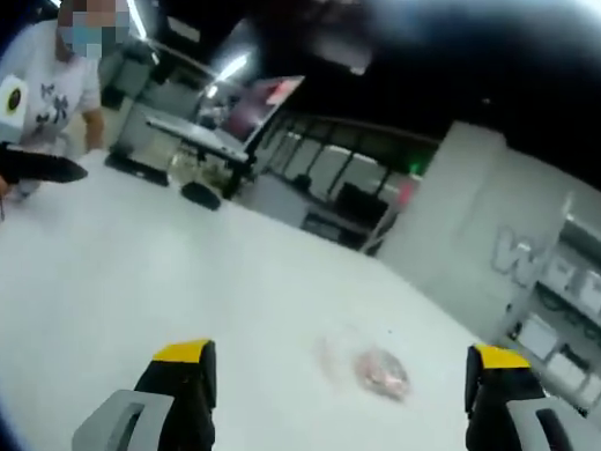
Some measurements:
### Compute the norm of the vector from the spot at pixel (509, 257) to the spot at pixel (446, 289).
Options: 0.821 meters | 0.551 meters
0.821 meters

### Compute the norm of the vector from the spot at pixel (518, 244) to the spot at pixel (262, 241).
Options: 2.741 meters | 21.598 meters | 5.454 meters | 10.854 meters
2.741 meters

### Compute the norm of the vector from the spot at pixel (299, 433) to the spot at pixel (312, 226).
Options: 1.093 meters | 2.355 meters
2.355 meters

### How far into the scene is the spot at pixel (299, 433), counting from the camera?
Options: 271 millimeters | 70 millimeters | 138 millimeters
138 millimeters

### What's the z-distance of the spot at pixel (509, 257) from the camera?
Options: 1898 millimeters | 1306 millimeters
1898 millimeters

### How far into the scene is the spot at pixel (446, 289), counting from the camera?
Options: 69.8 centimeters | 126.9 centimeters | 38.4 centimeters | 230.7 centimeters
230.7 centimeters

